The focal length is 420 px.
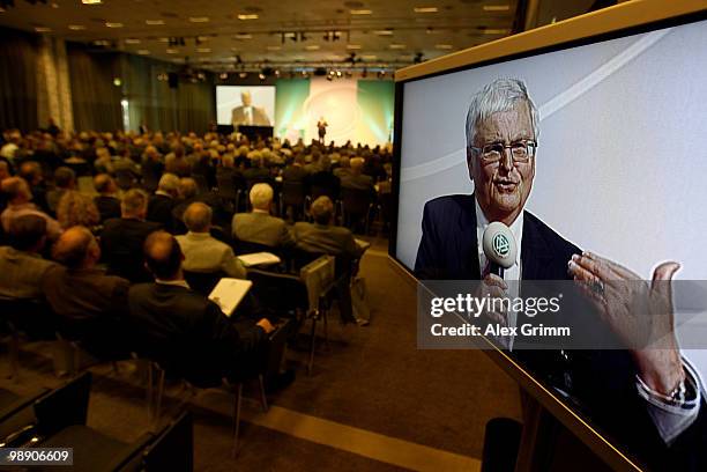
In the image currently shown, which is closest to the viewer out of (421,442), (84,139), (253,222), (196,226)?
(421,442)

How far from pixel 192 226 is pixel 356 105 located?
1753 cm

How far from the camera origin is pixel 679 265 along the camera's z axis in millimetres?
527

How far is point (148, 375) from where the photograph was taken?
2537 mm

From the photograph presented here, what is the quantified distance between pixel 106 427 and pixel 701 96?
9.49 feet

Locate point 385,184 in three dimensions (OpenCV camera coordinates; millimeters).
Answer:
(505, -817, 6594)

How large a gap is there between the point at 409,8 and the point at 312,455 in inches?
352

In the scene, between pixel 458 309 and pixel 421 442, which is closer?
pixel 458 309

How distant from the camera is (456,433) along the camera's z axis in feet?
8.01

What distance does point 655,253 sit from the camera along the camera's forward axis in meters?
0.56

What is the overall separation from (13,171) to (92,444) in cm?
638

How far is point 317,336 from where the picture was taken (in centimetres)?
359

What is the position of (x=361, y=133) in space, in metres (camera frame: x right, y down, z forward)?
(0.35, -4.77, 19.36)

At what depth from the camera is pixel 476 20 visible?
9.61 metres

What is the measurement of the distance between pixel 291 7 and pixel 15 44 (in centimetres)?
1040

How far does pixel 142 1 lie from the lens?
8977 mm

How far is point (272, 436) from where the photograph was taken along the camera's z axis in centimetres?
237

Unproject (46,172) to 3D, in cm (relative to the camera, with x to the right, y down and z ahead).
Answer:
(-497, -102, 673)

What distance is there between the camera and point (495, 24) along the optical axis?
10.0 metres

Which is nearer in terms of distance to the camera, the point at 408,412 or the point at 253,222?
the point at 408,412

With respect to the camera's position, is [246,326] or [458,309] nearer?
[458,309]

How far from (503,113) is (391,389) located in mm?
2398

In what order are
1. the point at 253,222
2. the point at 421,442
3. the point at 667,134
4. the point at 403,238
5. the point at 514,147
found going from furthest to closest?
the point at 253,222, the point at 421,442, the point at 403,238, the point at 514,147, the point at 667,134
